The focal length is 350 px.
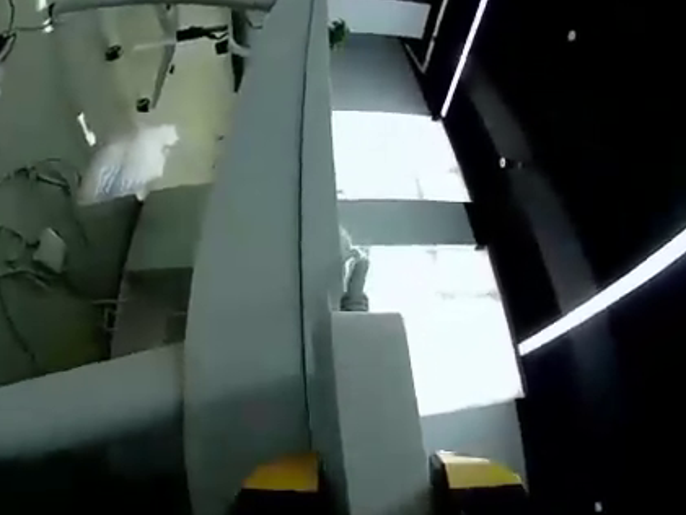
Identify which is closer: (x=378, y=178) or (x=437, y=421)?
(x=437, y=421)

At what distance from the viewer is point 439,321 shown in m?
2.910

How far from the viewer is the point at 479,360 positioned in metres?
2.728

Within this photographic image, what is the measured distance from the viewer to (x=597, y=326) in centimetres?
193.9

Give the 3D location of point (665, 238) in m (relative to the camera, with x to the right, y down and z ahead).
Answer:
(1.870, -0.187, 1.336)

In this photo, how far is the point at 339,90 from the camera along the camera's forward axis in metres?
4.692

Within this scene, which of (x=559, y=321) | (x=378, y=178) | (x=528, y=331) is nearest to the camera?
(x=559, y=321)

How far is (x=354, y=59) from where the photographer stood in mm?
5206

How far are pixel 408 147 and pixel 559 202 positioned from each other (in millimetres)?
2225

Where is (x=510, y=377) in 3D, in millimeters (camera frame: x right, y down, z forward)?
(1490, 1048, 2647)

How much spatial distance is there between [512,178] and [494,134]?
1.989 feet

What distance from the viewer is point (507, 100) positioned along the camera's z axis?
2.914m

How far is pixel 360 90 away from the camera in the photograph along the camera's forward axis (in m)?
4.745

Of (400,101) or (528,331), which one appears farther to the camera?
(400,101)

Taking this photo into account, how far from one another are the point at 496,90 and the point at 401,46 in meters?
3.451

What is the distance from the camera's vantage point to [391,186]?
147.11 inches

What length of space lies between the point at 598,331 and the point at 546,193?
1.225 metres

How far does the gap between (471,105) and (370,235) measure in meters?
2.107

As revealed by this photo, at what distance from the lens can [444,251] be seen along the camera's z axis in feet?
10.844

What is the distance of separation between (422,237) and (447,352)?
1173mm

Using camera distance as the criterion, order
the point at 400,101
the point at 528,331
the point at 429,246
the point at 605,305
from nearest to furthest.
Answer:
the point at 605,305
the point at 528,331
the point at 429,246
the point at 400,101

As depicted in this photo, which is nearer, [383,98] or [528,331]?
[528,331]

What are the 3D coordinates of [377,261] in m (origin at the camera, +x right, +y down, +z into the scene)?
(0.320, 0.037, 3.201)
